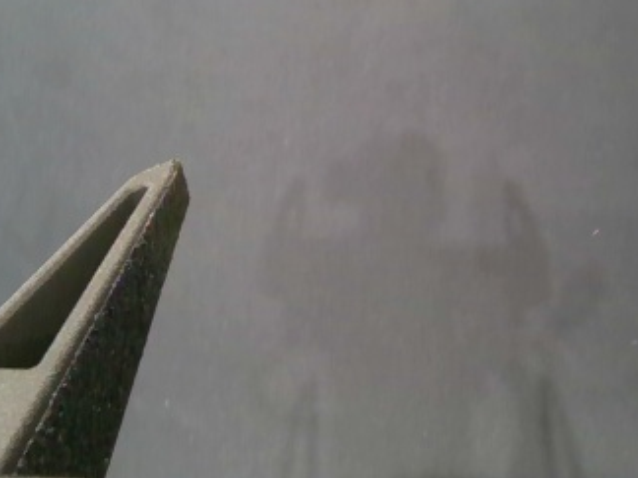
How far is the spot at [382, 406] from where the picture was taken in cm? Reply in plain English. Somewhere near 28.8 centimeters.
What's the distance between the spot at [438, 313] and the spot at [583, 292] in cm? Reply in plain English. Around 6.9 centimeters, point to point.
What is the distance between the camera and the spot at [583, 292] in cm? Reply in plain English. Around 28.8 centimeters.
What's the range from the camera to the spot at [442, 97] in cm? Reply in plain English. Around 33.0 centimeters.
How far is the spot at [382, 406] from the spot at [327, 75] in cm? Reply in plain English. Straight line: 17.5 centimeters.
